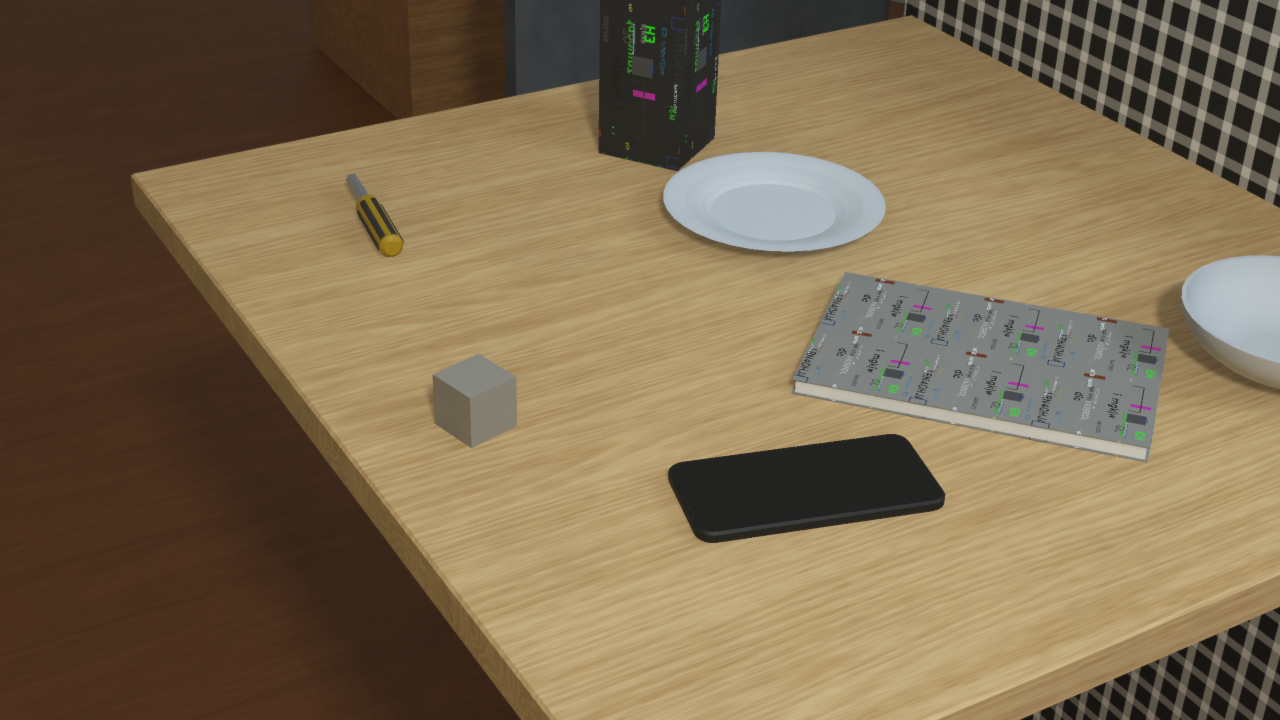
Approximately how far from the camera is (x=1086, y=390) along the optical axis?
1141 millimetres

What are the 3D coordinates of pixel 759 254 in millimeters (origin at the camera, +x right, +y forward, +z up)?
(87, 1310, 77)

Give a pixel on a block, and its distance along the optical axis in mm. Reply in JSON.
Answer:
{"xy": [475, 400], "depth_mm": 1074}

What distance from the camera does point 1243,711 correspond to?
1.572 meters

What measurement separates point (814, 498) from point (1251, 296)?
0.398 m

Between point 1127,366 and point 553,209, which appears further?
point 553,209

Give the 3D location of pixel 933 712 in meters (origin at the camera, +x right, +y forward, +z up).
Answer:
(0.147, 0.900, -0.176)

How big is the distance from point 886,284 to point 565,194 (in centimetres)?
27.5

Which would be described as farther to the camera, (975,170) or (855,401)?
(975,170)

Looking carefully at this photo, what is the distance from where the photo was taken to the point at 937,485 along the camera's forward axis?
1053mm

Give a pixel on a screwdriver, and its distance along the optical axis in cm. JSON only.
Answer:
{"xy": [375, 219], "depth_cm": 130.4}

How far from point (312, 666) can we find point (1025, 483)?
142.5 centimetres

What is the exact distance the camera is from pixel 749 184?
1399 millimetres

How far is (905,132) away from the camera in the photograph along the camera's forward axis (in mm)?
1500

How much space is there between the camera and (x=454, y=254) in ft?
4.262

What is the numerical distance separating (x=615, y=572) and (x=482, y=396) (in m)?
0.152

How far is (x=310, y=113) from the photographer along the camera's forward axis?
3.769 meters

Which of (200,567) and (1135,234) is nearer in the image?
(1135,234)

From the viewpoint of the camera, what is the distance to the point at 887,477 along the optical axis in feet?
3.474
